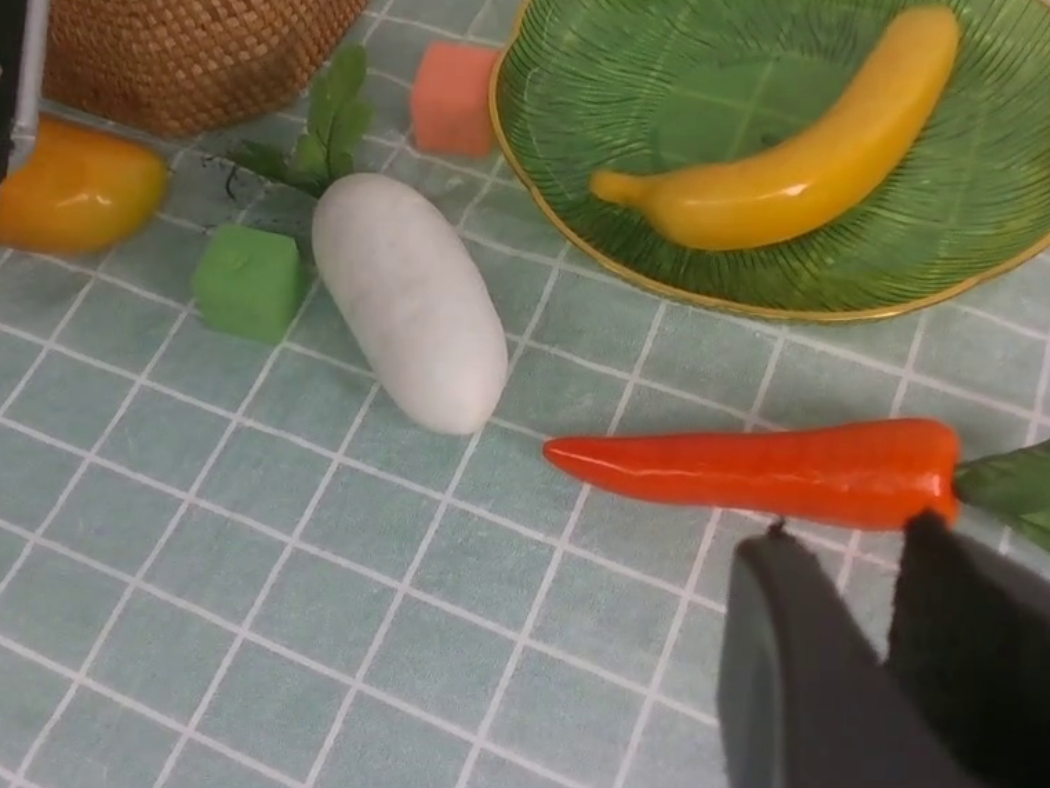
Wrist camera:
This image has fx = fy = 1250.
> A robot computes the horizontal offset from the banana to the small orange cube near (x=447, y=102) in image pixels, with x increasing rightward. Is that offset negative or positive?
Negative.
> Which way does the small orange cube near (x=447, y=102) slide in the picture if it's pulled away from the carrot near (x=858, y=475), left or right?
Left.
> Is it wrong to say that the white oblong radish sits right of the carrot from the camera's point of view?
Yes.
